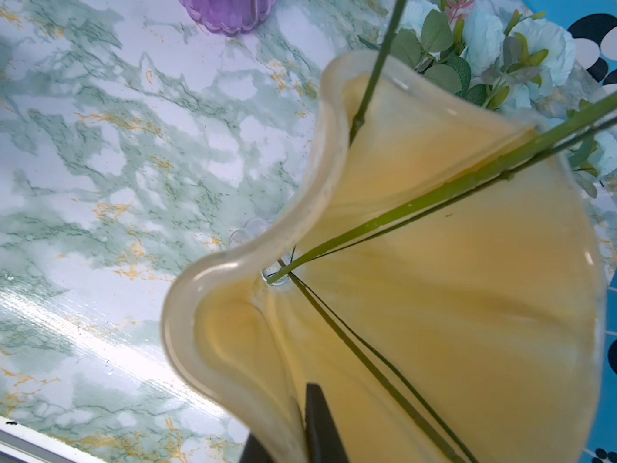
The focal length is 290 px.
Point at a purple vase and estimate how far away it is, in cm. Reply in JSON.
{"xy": [230, 6], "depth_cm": 28.1}
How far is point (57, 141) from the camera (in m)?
0.274
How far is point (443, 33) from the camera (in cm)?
29.2
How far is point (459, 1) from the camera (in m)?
0.344
